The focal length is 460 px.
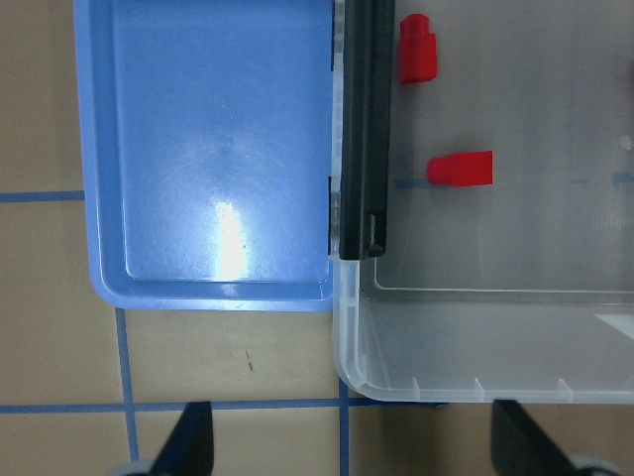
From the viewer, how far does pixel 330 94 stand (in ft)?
1.498

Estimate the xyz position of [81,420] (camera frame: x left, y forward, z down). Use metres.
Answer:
(0.270, 0.515, 0.207)

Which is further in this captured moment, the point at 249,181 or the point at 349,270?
the point at 249,181

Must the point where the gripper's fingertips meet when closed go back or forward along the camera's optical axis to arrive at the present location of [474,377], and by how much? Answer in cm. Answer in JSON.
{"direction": "forward", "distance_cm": 18.3}

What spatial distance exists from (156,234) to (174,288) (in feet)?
0.195

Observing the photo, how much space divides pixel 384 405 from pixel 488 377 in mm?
191

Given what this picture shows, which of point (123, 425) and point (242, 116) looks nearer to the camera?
point (242, 116)

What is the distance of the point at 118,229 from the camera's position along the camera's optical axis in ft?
1.550

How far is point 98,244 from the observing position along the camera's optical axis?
1.490ft

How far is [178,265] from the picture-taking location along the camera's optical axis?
484 mm

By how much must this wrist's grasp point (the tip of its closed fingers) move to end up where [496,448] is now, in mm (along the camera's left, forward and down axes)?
(-43, -18, 7)

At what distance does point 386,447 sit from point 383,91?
398mm

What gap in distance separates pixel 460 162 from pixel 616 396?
0.736ft

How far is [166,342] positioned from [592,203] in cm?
47.2

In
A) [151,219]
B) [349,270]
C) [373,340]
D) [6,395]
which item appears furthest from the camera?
[6,395]

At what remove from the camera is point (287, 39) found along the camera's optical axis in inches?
17.65

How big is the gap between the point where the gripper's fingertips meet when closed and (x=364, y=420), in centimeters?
38.2

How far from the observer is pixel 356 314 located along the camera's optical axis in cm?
31.6

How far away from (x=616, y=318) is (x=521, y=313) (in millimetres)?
92

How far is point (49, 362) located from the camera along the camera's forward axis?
504mm

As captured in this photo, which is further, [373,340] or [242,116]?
[242,116]

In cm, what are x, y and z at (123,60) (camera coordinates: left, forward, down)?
(19.6, 45.3, -17.5)

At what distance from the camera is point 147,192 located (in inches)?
18.60

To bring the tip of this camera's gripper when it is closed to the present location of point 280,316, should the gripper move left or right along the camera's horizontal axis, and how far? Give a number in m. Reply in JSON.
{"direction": "left", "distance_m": 0.055}

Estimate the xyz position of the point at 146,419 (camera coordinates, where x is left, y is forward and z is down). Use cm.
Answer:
(19.6, 51.4, 20.5)

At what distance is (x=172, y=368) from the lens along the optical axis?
0.503 metres

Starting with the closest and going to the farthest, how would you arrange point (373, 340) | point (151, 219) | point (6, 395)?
point (373, 340)
point (151, 219)
point (6, 395)
